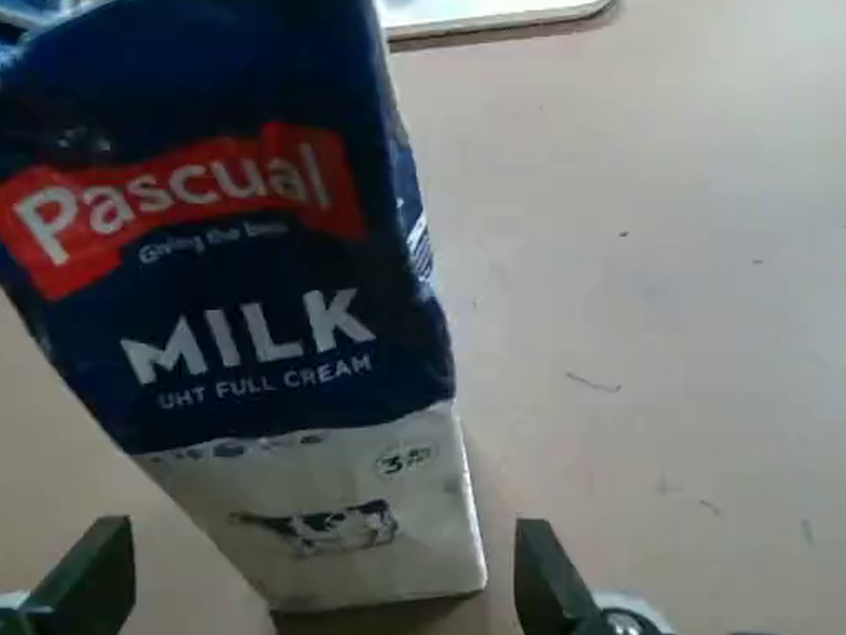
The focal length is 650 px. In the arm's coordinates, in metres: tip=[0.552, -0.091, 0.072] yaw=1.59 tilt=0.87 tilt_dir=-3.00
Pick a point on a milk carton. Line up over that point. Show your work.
Milk carton: at (245, 279)
Going straight down, the gripper lands at: (329, 525)
Gap right in the image ~ 0.001 m
Gap up in the image ~ 0.007 m
Image right, in the arm's axes = (cos(yaw), sin(yaw)) = (cos(1.59), sin(1.59)) = (-0.019, 1.000)
Image up, in the arm's axes = (-sin(yaw), cos(yaw)) = (-1.000, -0.019)
Move = gap right * image right + gap up * image up = 0.001 * (-0.019, 1.000) + 0.007 * (-1.000, -0.019) = (-0.007, 0.001) m
Target = tip + move = (0.552, -0.091) + (-0.007, 0.001) = (0.545, -0.090) m
Length of the move = sqrt((-0.007)**2 + 0.001**2) = 0.007 m
Lined up before moving (within 0.02 m)? 0.007 < 0.02, so yes
